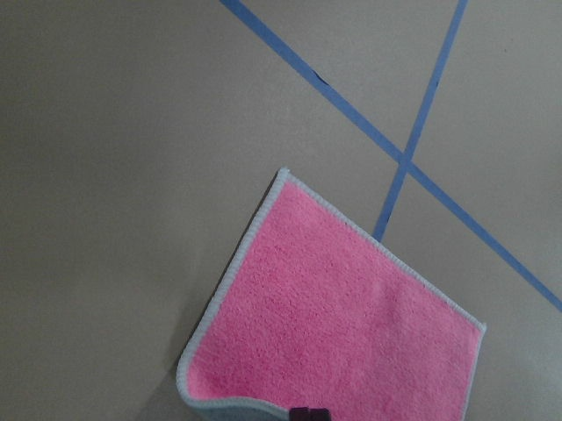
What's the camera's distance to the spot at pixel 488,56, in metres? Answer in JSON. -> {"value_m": 0.392}
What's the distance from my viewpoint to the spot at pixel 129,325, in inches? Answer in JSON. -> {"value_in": 8.3}
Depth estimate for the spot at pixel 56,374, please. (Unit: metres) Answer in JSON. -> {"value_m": 0.193}
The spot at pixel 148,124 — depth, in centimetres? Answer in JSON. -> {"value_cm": 22.2}
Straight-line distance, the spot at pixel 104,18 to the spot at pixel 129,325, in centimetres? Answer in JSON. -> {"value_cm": 16.1}
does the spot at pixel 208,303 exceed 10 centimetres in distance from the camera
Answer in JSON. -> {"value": true}
